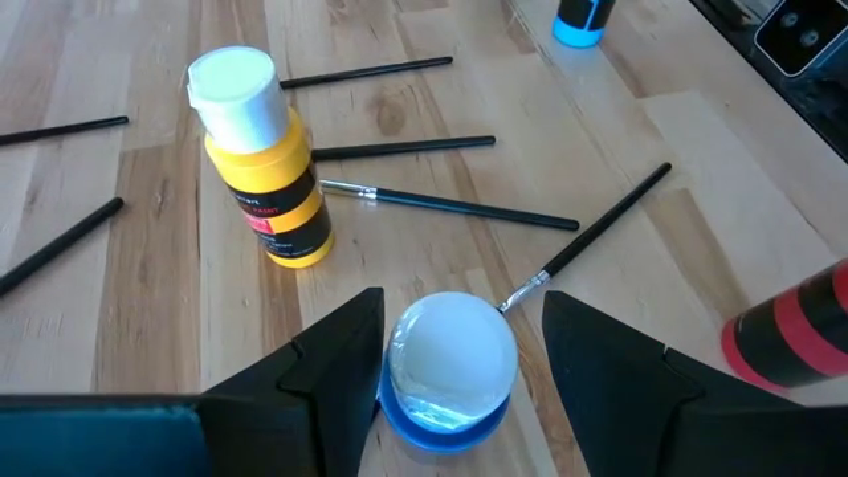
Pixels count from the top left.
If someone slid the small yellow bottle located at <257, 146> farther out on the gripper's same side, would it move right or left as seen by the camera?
Left.
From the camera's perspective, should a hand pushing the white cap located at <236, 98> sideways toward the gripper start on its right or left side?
Left.
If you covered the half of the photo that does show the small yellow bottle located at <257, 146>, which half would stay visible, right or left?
Right.
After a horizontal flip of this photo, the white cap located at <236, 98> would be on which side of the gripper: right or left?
Right.
